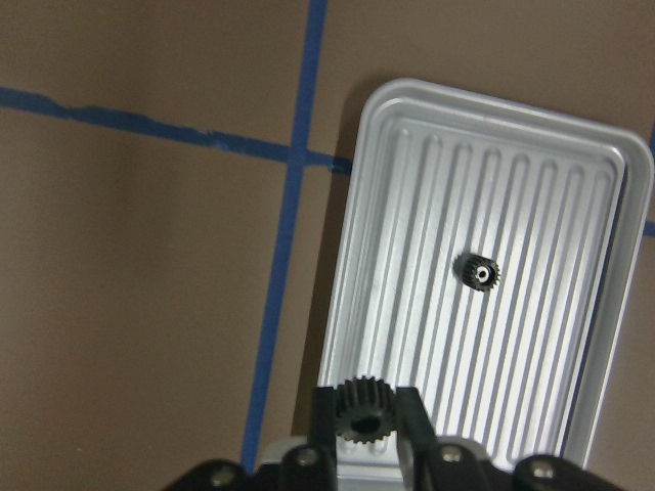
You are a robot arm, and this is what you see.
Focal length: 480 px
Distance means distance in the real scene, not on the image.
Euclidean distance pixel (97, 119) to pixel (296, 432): 24.0 centimetres
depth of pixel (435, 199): 32.5 centimetres
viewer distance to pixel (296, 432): 32.9 centimetres
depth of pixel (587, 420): 36.1 centimetres
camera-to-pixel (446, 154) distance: 32.4 centimetres
